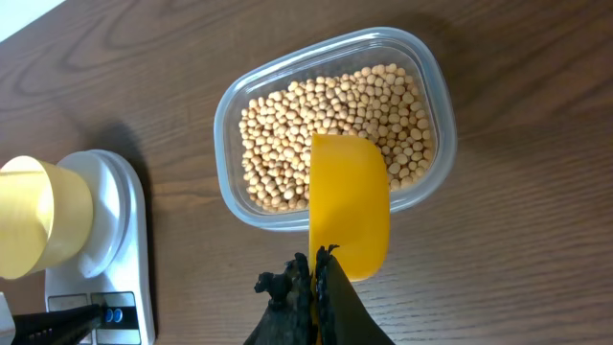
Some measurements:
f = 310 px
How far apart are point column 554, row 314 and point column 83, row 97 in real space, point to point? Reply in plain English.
That's roughly 54.6 centimetres.
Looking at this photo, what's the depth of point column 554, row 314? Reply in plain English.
Point column 554, row 314 sits about 20.3 centimetres away.
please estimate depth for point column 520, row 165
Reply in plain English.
Somewhere near 22.1 centimetres.
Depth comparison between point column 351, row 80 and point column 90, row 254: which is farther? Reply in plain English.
It would be point column 90, row 254.
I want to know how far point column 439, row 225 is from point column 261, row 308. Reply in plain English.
Approximately 17.1 centimetres.
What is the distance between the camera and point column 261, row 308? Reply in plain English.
Estimated at 28.3 centimetres.
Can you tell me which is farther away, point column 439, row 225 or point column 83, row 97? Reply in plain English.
I think point column 83, row 97.
